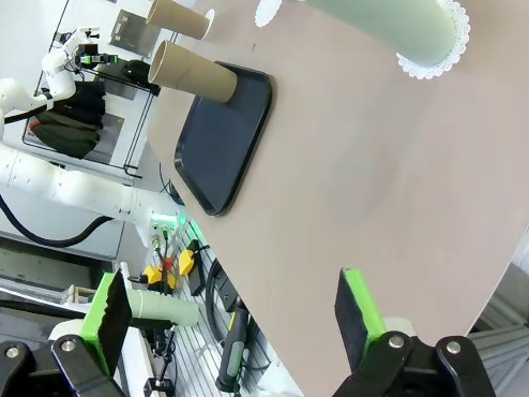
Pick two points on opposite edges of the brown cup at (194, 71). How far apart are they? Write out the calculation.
Actual size ~ 7.1 cm
Opposite edges: (188, 91), (200, 56)
Size in pixels = sqrt((200 - 188)**2 + (91 - 56)**2) = 37 px
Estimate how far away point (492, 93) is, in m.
0.278
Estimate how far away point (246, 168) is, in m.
0.627
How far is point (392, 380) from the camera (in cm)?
7.6
